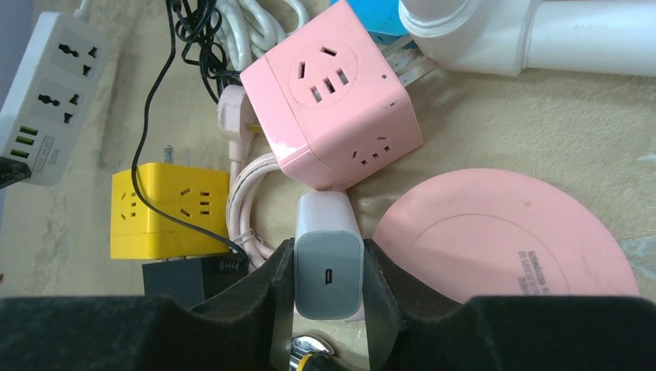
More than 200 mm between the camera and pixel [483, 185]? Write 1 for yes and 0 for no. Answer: 0
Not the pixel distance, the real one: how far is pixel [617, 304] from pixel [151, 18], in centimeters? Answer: 40.9 cm.
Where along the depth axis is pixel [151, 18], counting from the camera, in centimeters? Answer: 33.2 cm.
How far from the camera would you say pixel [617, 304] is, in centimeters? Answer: 3.3 cm.
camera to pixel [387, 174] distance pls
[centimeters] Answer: 18.7 cm.
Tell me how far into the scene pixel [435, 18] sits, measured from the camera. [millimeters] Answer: 123 mm.
